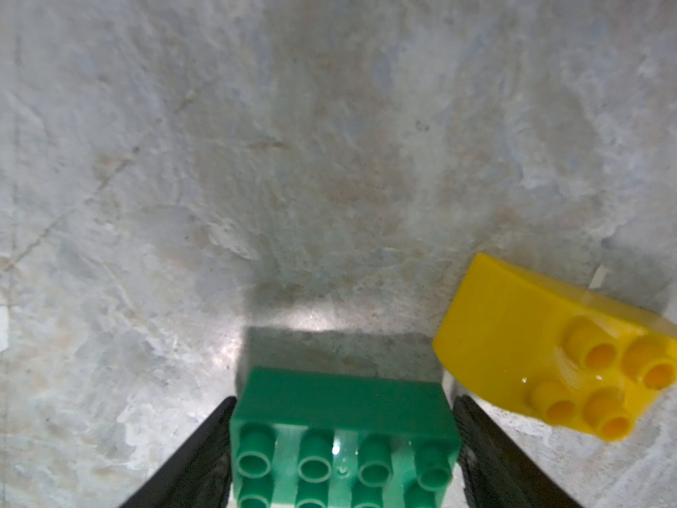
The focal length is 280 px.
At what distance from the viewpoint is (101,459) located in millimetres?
110

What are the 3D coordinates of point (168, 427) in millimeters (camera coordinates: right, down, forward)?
(-61, 58, 104)

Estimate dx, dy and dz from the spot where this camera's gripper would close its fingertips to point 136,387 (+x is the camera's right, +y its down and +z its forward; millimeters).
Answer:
(-70, -7, 2)

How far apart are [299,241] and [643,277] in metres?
0.100

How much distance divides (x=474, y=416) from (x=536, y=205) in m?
0.059

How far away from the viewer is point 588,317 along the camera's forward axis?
2.55 inches

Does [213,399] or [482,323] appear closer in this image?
[482,323]

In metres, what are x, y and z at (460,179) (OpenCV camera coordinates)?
(0.032, -0.018, 0.074)

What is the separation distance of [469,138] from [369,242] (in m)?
0.035

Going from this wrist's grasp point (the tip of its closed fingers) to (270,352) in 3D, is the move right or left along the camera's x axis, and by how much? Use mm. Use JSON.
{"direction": "left", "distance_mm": 24}

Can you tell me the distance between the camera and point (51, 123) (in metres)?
0.070

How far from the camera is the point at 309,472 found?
2.97 inches

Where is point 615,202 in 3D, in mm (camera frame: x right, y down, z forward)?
(74, -13, 75)

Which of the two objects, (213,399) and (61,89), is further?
(213,399)

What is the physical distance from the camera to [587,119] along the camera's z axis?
68mm

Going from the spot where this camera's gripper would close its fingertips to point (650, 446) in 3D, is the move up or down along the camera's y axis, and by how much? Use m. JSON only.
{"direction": "down", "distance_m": 0.018}

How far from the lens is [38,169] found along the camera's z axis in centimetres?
7.4

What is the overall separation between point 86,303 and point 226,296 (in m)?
0.043

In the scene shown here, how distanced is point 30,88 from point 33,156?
15 millimetres

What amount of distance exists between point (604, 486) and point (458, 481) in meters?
0.059

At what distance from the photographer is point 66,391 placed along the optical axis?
99 millimetres

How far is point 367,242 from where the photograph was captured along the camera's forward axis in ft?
0.261

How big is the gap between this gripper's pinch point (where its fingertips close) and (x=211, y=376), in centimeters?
4.6

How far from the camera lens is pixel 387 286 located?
0.084 m

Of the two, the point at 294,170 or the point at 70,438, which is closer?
the point at 294,170
